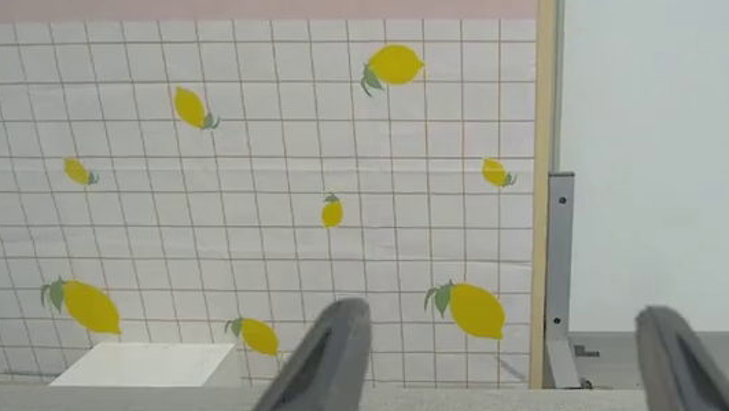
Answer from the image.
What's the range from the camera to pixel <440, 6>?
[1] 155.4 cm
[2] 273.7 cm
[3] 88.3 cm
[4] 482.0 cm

3

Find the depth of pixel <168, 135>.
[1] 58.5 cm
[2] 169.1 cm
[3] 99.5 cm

3

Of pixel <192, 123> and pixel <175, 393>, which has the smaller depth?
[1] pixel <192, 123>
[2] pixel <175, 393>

2

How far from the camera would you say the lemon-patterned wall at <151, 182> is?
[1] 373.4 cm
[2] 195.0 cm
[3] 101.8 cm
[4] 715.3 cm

3

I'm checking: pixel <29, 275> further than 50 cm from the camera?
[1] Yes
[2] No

1

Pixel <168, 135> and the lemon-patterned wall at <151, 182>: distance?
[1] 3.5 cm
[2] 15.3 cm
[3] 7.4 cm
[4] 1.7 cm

3

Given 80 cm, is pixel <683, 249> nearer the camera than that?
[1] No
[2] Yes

1

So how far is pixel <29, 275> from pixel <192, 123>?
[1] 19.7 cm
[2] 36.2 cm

2

